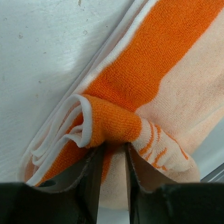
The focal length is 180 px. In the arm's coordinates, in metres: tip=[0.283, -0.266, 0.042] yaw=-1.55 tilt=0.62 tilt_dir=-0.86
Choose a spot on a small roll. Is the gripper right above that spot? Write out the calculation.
Small roll: at (112, 123)
Spot straight below the gripper: (114, 143)
Gap right in the image ~ -0.008 m
Gap up in the image ~ 0.028 m
Image right, in the arm's axes = (cos(yaw), sin(yaw)) = (cos(-1.55), sin(-1.55)) = (0.021, -1.000)
Image up, in the arm's axes = (-sin(yaw), cos(yaw)) = (1.000, 0.021)
Move = gap right * image right + gap up * image up = -0.008 * (0.021, -1.000) + 0.028 * (1.000, 0.021) = (0.028, 0.009) m
Goal = tip + move = (0.283, -0.266) + (0.028, 0.009) = (0.311, -0.257) m
Length of the move = sqrt(0.028**2 + 0.009**2) = 0.029 m
Lined up (within 0.02 m)? 0.029 >= 0.02, so no
